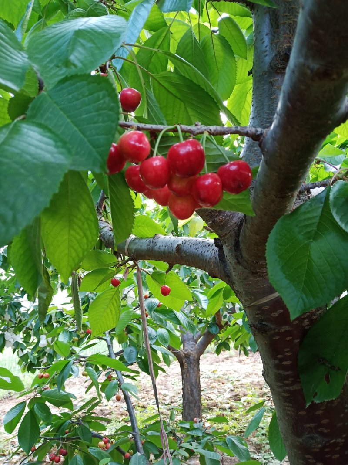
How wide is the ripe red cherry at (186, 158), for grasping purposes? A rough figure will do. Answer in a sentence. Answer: The ripe red cherry at (186, 158) is approximately 2 centimetres in width.
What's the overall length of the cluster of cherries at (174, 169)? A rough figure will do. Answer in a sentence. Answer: Measured along its longest side, the cluster of cherries at (174, 169) is about 8 centimetres.
